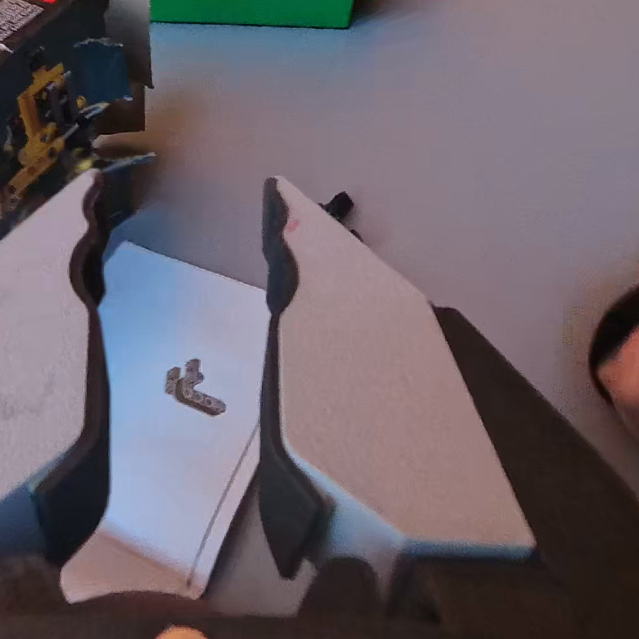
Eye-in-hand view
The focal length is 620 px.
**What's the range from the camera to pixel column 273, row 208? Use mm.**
Around 121 millimetres.

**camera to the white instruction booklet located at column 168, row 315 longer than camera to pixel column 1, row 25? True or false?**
True

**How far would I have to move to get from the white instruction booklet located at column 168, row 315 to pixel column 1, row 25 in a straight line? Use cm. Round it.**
About 13 centimetres, straight-line.

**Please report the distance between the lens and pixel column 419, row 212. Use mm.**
I'd estimate 316 millimetres.

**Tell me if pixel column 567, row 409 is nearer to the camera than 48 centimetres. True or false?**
True

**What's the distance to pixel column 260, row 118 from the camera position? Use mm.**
Approximately 349 millimetres.

